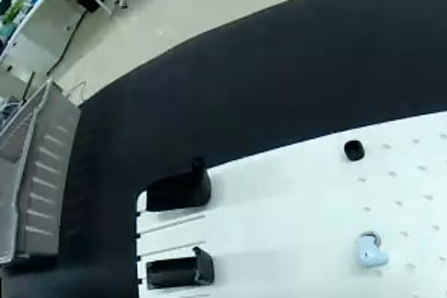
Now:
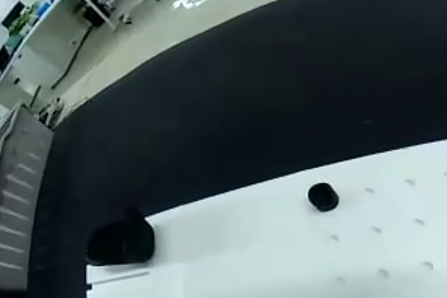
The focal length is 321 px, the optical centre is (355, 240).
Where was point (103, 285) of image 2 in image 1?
[154, 232]
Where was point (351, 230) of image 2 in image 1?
[374, 174]
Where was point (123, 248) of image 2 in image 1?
[189, 192]
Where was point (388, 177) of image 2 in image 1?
[399, 138]
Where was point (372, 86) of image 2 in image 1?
[385, 72]
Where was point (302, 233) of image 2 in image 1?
[338, 177]
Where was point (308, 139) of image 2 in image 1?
[338, 111]
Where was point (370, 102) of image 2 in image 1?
[384, 84]
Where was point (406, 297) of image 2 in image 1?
[414, 219]
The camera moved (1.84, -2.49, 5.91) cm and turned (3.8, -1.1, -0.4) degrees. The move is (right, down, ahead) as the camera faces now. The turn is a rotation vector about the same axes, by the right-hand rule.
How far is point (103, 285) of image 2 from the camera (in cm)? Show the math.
In image 1: (154, 232)
Lens distortion: too large to triangulate
Estimated depth ≈ 17.6 cm
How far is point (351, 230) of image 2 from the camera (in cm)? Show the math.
In image 1: (374, 174)
Lens distortion: small
Corrected for the turn = (374, 174) rotated by (-3.8, 1.1, 0.4) degrees = (380, 196)
Shift in y = 196 - 230 = -34 px
Pixels from centre = 196 - 240 = -44 px
Depth = (focal length * move down - pixels from centre * move ahead) / shift = (321 * (-2.49) - (-44) * 5.91) / (-34) = (-799.29 - (-260.04)) / (-34) = -539.25 / (-34) = 15.9 cm
